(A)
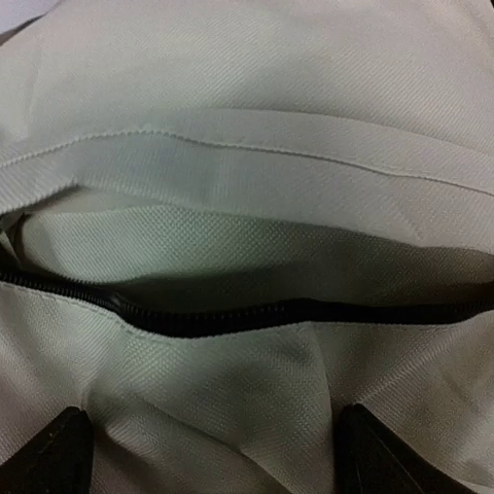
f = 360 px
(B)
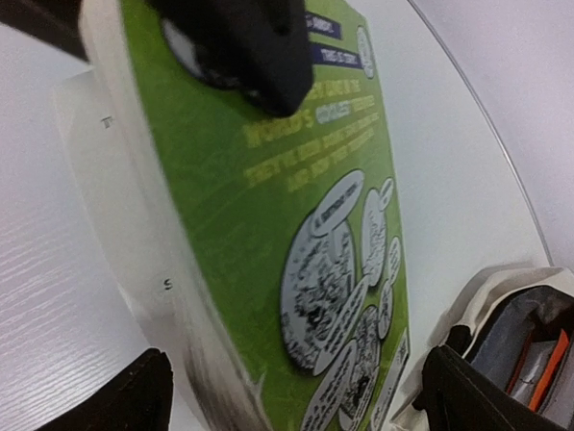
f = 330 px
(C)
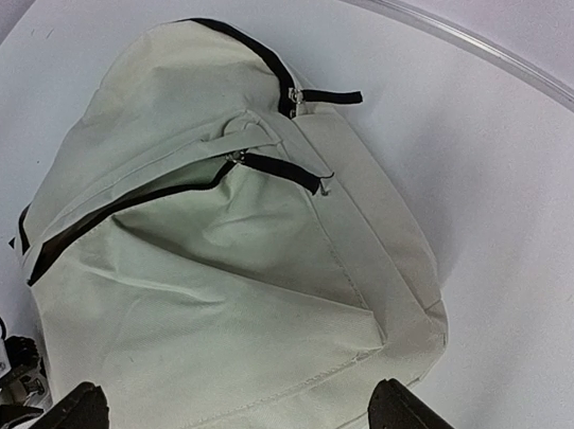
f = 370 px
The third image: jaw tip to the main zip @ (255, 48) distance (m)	0.27
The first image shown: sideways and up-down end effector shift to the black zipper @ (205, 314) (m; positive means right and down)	(-0.01, -0.03)
